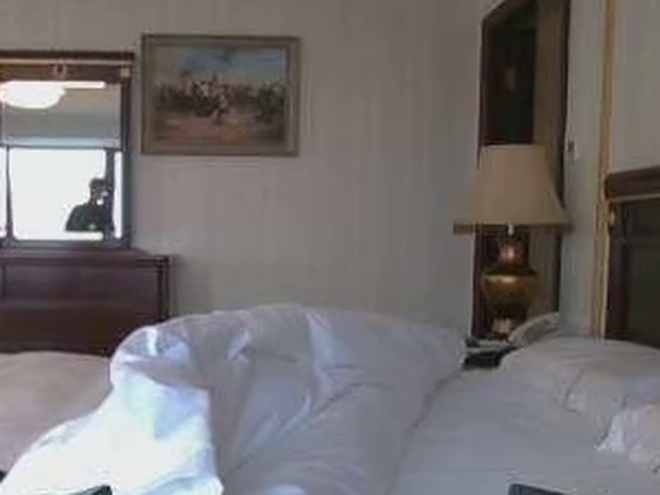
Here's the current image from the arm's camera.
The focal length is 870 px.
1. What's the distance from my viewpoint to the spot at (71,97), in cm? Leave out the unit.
429.0
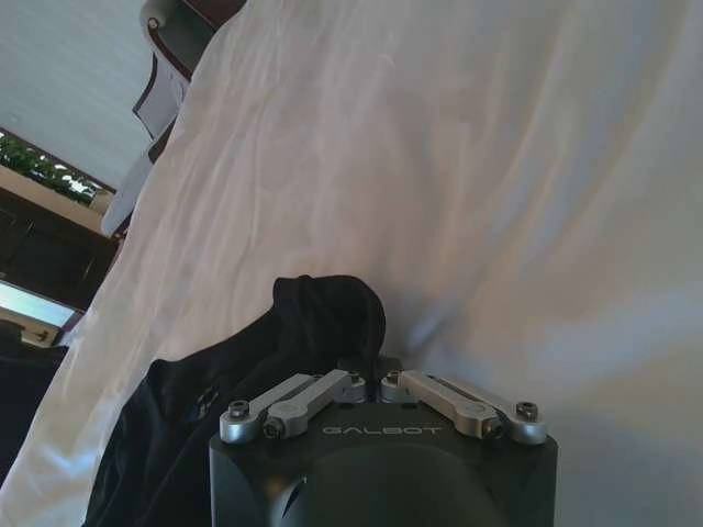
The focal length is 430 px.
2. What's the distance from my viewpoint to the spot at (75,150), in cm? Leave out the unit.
376.1
